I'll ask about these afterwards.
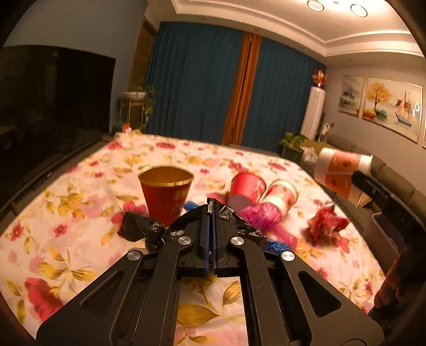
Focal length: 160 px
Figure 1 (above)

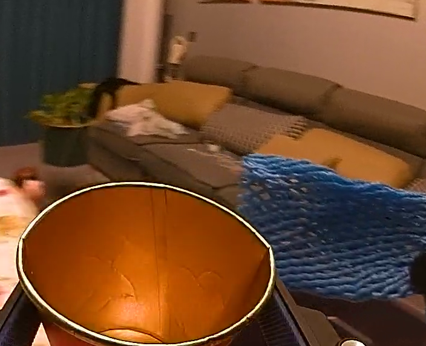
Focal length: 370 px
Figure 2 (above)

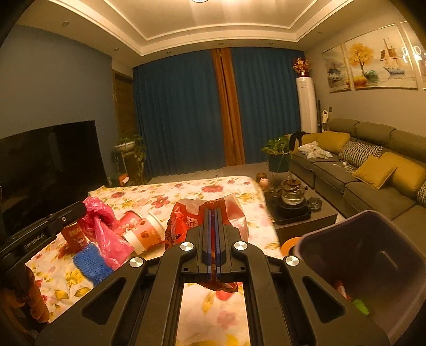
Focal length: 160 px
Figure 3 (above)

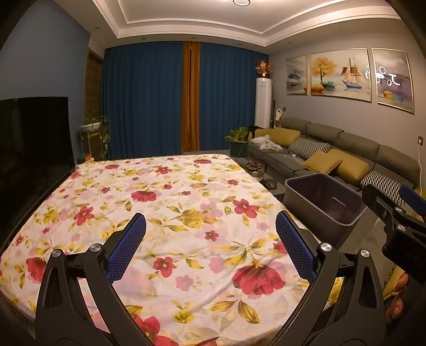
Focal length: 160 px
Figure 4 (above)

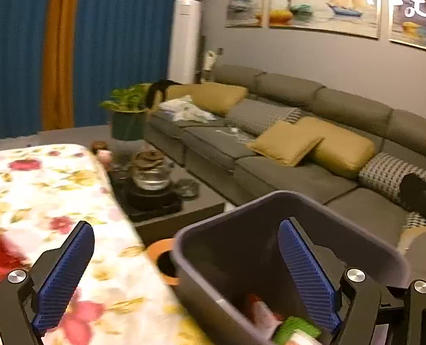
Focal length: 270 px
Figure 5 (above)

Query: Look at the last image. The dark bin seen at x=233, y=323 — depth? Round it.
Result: From where the picture was taken, the dark bin seen at x=233, y=323 is about 0.2 m away.
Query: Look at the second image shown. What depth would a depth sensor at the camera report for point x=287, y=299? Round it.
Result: Point x=287, y=299 lies at roughly 0.1 m from the camera.
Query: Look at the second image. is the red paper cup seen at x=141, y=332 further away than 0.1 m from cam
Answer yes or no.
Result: Yes
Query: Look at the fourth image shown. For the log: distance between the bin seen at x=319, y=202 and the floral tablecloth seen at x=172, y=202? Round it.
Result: The direct distance between the bin seen at x=319, y=202 and the floral tablecloth seen at x=172, y=202 works out to 0.5 m.
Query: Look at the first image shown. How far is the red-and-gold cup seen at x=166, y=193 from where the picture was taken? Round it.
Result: The scene depth at the red-and-gold cup seen at x=166, y=193 is 0.2 m.
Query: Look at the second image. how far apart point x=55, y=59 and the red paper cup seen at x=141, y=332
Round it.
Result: Taking depth into account, point x=55, y=59 and the red paper cup seen at x=141, y=332 are 3.2 m apart.
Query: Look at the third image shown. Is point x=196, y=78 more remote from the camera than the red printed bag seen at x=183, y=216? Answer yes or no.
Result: Yes
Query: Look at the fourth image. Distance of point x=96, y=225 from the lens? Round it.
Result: The scene depth at point x=96, y=225 is 0.3 m.
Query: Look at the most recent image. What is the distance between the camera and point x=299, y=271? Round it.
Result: Point x=299, y=271 is at a depth of 0.1 m.
